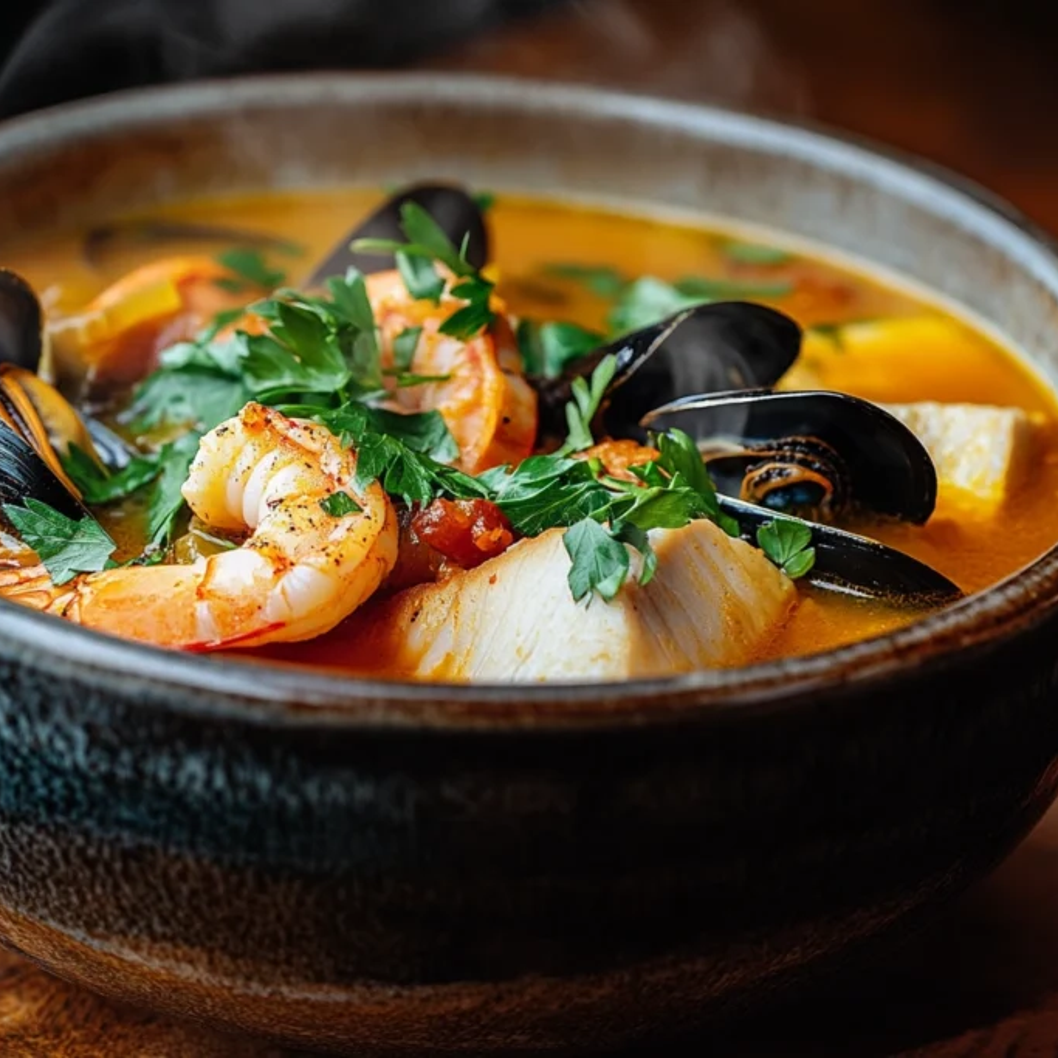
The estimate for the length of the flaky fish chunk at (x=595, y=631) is 2.1 in.
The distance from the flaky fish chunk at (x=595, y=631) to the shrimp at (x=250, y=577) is 1.6 in.
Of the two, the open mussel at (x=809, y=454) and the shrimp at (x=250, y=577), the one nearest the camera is the shrimp.
